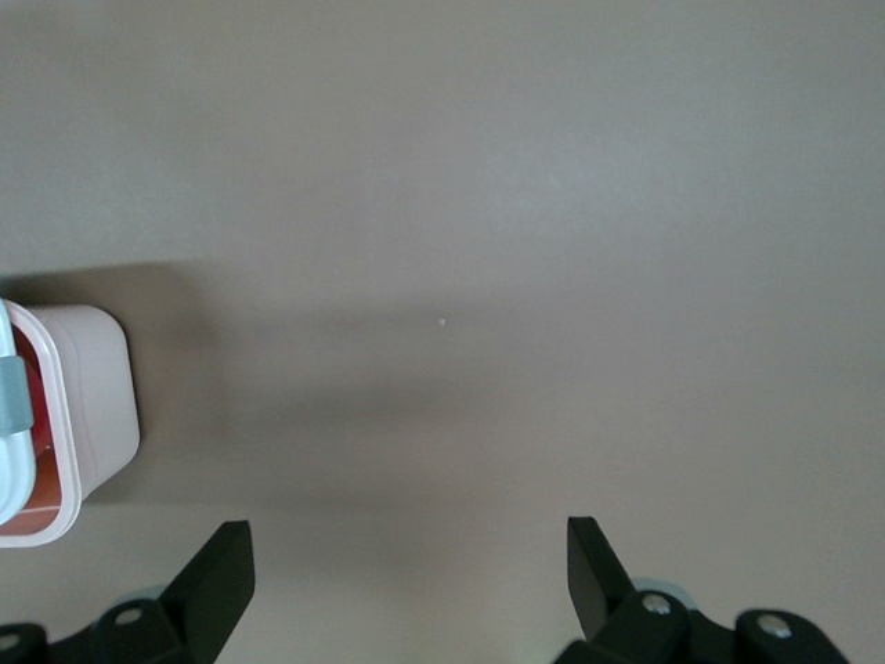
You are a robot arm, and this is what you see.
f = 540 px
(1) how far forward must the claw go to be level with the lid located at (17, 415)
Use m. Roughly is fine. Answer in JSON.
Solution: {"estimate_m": 0.28}
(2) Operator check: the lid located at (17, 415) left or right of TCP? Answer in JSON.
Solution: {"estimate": "left"}
